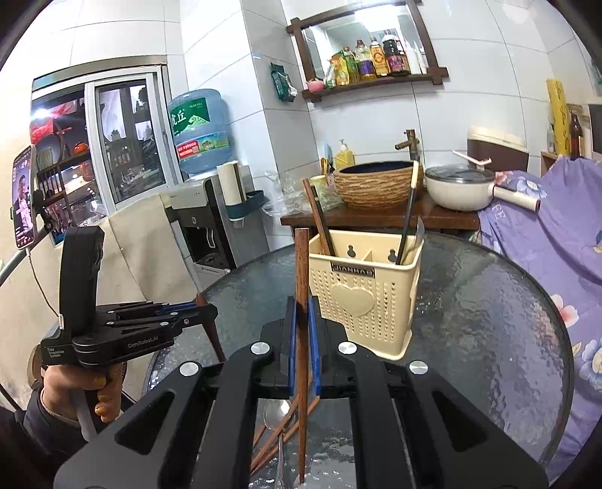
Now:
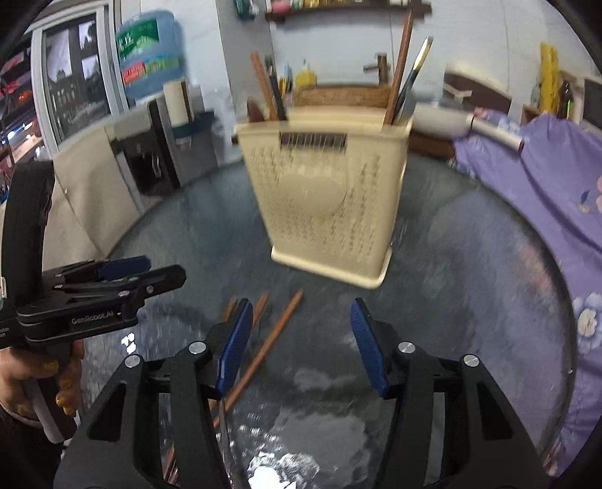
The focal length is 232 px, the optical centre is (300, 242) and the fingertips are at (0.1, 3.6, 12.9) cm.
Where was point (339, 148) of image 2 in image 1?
[370, 274]
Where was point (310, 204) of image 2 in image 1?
[350, 307]
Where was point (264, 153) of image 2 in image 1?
[319, 271]
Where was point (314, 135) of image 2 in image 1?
[354, 267]
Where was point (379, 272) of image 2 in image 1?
[401, 349]
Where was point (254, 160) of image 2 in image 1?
[312, 275]
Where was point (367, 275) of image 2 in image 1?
[391, 353]
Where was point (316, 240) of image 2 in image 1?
[355, 330]
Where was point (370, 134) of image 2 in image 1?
[389, 267]
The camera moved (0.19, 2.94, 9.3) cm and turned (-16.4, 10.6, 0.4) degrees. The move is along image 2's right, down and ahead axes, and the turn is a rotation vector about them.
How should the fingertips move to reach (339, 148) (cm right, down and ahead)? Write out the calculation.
Match in image 1: (370, 274)
Lens distortion: too large to triangulate
Estimated depth ≈ 14.7 cm
Right of the camera ≈ 2.6 cm
Down from the camera ≈ -6.4 cm
Offset = (right, down, depth) - fingertips = (2.6, -6.4, 14.7) - (0.1, 3.6, 12.9) = (2.5, -10.0, 1.8) cm
Would the fingertips close on that exact spot? no
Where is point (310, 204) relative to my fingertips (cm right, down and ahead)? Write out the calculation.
Match in image 1: (350, 307)
Lens distortion: too large to triangulate
Estimated depth ≈ 19.5 cm
Right of the camera = (x - centre x) × depth / focal length = (310 - 300) × 19.5 / 232 = 0.8 cm
Down from the camera = (y - centre y) × depth / focal length = (204 - 242) × 19.5 / 232 = -3.2 cm
Offset = (right, down, depth) - fingertips = (0.8, -3.2, 19.5) - (0.1, 3.6, 12.9) = (0.7, -6.8, 6.6) cm
Would the fingertips close on that exact spot? no
